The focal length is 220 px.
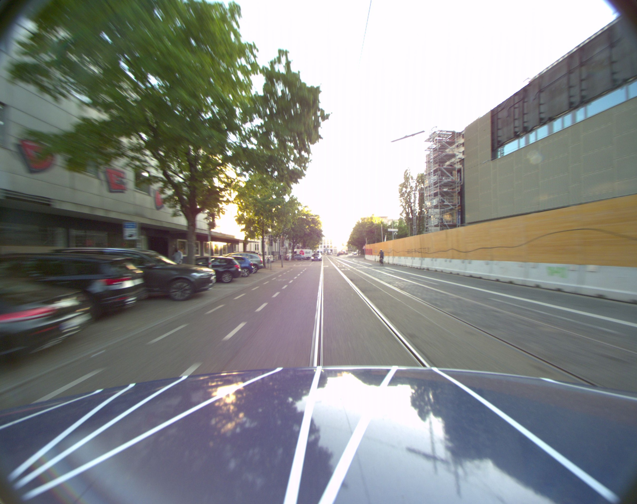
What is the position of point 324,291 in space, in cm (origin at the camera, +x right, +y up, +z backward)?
(19, -158, -974)

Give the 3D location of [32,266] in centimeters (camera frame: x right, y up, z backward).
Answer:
(-615, -25, -478)

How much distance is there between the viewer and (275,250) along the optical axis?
162 ft

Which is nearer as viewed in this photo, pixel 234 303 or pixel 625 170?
pixel 234 303

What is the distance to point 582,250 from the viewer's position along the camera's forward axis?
24.5 ft

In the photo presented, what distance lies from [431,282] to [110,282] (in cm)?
1263

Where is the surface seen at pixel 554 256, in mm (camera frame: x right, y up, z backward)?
(8817, -73, -8417)

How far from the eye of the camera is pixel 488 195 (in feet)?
95.5

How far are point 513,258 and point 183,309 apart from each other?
13628mm

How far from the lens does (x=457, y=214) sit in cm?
3563

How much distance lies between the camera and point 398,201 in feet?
195

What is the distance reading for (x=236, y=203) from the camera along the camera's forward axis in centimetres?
1587

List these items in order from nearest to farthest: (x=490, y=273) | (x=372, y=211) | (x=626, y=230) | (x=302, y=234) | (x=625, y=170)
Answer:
1. (x=626, y=230)
2. (x=490, y=273)
3. (x=625, y=170)
4. (x=302, y=234)
5. (x=372, y=211)

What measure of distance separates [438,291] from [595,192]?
22.3m

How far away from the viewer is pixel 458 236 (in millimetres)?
14142

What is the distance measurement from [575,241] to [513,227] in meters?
2.58

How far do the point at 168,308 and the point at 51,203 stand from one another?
5.36 meters

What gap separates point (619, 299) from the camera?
646 centimetres

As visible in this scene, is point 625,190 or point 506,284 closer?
point 506,284

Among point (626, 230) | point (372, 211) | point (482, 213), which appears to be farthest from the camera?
point (372, 211)

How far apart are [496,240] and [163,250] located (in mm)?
19969

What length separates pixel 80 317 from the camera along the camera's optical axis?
13.3ft

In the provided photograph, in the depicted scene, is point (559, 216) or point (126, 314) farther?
point (559, 216)
